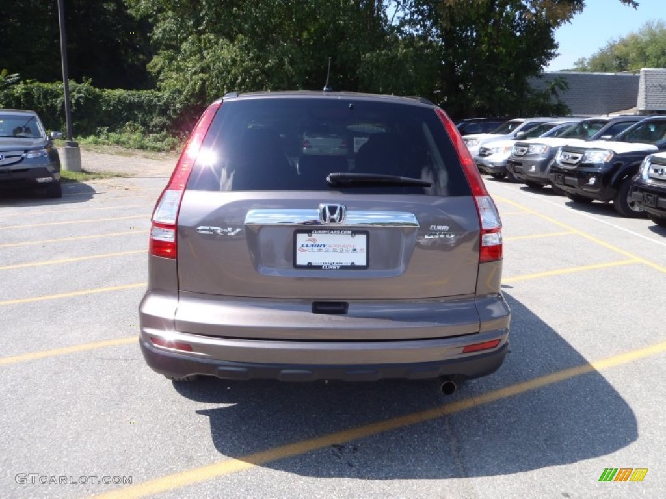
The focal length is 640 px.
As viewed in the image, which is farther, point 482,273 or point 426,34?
point 426,34

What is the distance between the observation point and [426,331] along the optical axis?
123 inches

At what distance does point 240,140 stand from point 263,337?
1.06 meters

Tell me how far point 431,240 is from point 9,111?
41.1 ft

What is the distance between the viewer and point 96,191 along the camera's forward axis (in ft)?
45.6

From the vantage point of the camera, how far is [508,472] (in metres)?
3.15

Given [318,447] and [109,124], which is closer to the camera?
[318,447]

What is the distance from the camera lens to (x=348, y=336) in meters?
3.08

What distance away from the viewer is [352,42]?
26.4 metres

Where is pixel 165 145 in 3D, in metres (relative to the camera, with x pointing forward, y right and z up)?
(24.97, -6.56, 4.06)

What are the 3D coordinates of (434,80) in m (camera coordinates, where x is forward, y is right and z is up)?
(30.41, 4.82, 8.05)

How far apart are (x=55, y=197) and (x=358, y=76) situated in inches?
667

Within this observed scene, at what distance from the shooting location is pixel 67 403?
3.77 m

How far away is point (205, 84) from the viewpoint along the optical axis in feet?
85.6

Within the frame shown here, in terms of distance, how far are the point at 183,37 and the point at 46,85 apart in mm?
5805

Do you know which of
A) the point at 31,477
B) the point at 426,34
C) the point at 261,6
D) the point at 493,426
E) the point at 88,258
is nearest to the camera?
the point at 31,477

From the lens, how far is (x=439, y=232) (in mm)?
3189

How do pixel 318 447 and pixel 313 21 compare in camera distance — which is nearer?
pixel 318 447

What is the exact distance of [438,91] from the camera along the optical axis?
105ft

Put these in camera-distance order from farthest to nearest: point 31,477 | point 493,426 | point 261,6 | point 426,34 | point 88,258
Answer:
point 426,34 → point 261,6 → point 88,258 → point 493,426 → point 31,477

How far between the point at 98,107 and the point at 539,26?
19807mm

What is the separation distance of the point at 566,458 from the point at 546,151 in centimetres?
1178

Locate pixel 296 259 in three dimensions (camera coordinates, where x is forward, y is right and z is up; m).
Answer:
(3.13, -0.18, -0.05)
